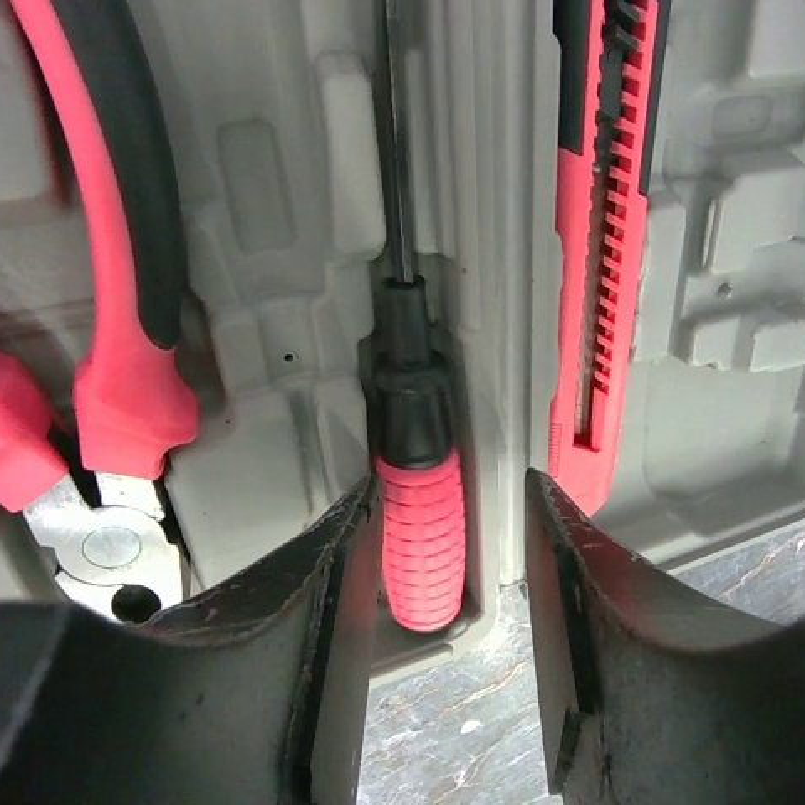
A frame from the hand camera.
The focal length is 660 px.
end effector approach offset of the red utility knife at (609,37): 51 mm
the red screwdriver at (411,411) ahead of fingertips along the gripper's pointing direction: 9 mm
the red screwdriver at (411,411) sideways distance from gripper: left by 9 mm
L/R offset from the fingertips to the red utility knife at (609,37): right by 30 mm
